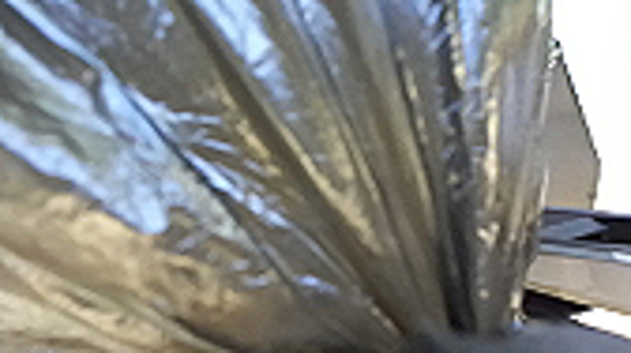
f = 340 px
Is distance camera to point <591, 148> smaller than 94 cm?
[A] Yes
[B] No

[A]

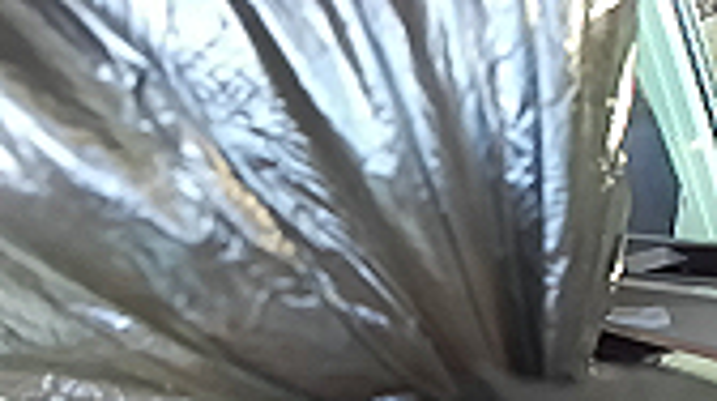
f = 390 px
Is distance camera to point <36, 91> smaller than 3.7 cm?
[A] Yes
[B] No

[B]

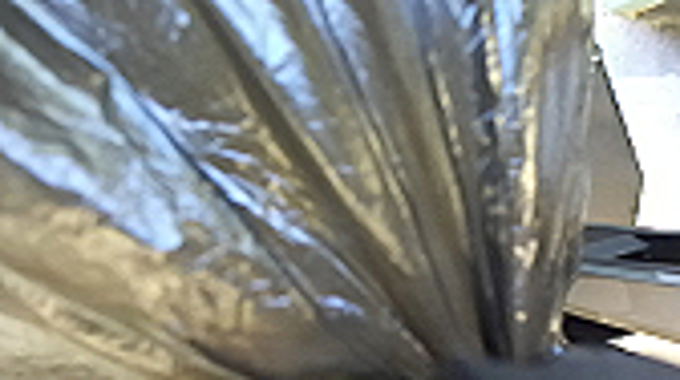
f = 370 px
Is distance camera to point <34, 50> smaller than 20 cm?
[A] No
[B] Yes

[B]

